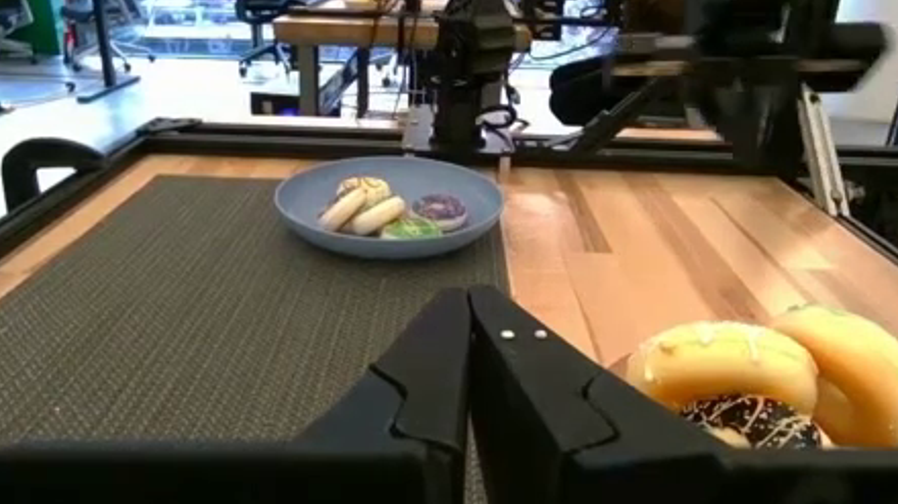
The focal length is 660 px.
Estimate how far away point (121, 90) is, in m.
4.340
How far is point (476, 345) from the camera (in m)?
0.087
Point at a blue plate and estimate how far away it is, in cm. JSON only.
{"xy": [417, 176], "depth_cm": 67.5}
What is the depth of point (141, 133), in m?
0.807
